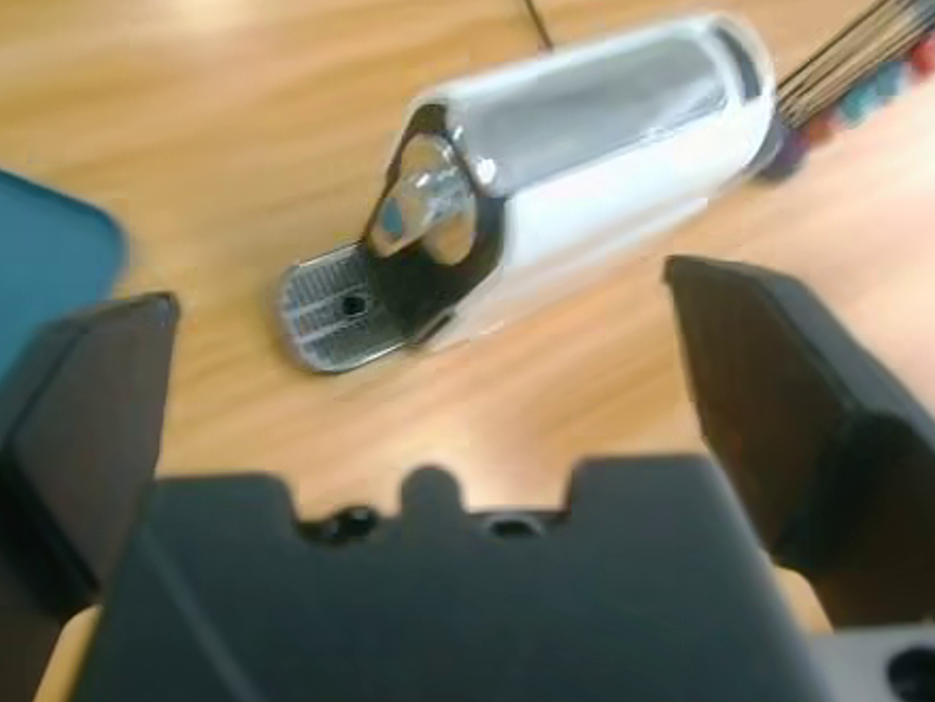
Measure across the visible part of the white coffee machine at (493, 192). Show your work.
Physical size: about 33.2 cm
Endpoints: (281, 320), (755, 36)
Size in the image = sqrt((755 - 281)^2 + (320 - 36)^2) = 553 px
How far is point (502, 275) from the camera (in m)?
0.313
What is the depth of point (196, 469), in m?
0.411
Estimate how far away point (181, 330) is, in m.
0.430
